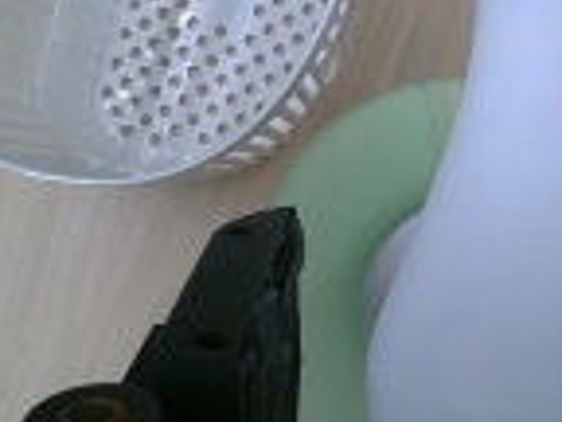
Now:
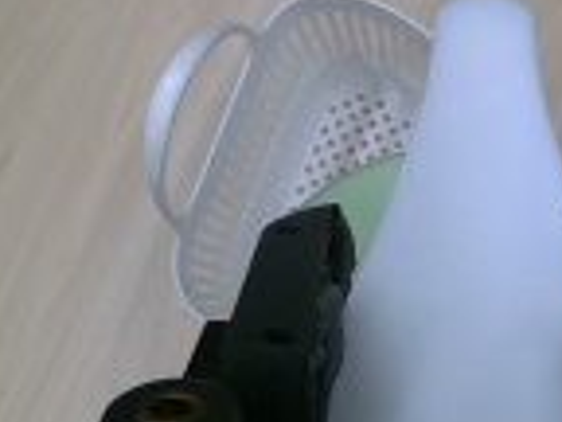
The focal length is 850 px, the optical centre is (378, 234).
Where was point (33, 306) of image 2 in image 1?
out of view
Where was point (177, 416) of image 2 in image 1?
on the gripper
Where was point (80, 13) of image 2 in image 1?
out of view
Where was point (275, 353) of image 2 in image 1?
on the gripper
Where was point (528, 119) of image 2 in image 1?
moved
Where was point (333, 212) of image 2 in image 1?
on the gripper
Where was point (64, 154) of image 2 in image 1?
out of view
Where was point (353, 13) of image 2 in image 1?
out of view
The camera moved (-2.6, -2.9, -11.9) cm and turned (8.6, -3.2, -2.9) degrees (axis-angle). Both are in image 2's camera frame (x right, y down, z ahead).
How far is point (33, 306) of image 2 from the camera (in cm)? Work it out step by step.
Same point in image 1: out of view, so can't triangulate
Depth ≈ 47.8 cm
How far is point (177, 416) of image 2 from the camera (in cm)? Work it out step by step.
Same point in image 1: it moves with the camera, so can't triangulate
Depth ≈ 7.3 cm
